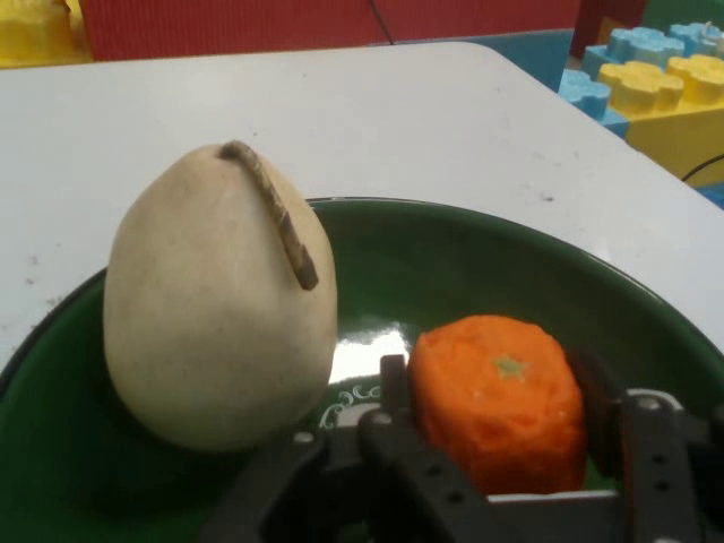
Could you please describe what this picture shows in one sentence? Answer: A dark gripper is around an orange, fruit-like object in a green bowl that also holds a pale, pear-shaped object with a brown stem, on a white table with large toy bricks behind it.
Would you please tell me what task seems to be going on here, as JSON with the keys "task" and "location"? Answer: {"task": "picking up or placing a fruit-like object with a gripper", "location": "a bowl on a table"}
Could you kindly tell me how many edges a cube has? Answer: A cube has 12 edges.
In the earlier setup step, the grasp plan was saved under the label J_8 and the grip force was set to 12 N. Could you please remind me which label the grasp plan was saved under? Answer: The label J_8.
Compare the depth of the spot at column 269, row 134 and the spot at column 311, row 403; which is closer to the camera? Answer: The spot at column 311, row 403
